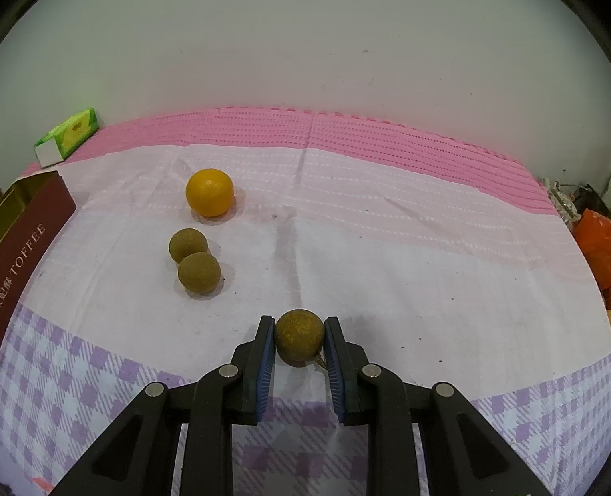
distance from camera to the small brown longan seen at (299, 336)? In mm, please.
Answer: 103 millimeters or so.
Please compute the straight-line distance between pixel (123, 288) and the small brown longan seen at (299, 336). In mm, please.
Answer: Approximately 123 millimeters.
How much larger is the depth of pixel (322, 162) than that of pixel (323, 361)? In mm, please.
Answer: Estimated 130 millimeters.
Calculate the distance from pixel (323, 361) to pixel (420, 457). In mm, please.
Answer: About 71 millimeters, straight-line.
